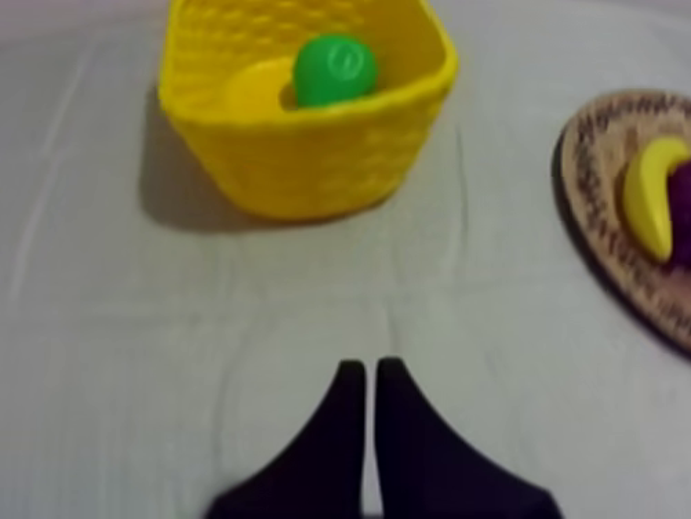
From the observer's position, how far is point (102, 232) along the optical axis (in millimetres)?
385

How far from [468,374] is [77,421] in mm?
246

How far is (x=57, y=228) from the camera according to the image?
389 millimetres

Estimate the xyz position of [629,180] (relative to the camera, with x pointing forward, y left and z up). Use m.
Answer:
(0.375, -0.223, 0.063)

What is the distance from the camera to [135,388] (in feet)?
1.02

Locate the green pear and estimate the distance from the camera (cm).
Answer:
(335, 68), 40.1 cm

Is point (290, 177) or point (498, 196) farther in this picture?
point (498, 196)

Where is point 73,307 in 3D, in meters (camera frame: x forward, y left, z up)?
(0.345, 0.194, -0.034)

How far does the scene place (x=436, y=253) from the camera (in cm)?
36.9

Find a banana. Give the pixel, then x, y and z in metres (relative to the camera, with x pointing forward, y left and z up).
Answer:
(647,200), at (0.348, -0.223, 0.044)

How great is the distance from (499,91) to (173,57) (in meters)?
0.30

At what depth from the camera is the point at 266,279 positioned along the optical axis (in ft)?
1.17

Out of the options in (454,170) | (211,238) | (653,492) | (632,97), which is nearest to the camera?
(653,492)

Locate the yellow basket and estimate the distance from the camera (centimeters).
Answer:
(299, 166), 31.7 centimeters

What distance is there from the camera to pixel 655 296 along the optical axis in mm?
332

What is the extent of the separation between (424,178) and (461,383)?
171mm

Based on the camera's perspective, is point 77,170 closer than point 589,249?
No

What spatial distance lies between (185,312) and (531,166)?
294mm

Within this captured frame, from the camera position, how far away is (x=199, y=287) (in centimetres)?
35.4

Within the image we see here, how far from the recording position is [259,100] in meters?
0.46
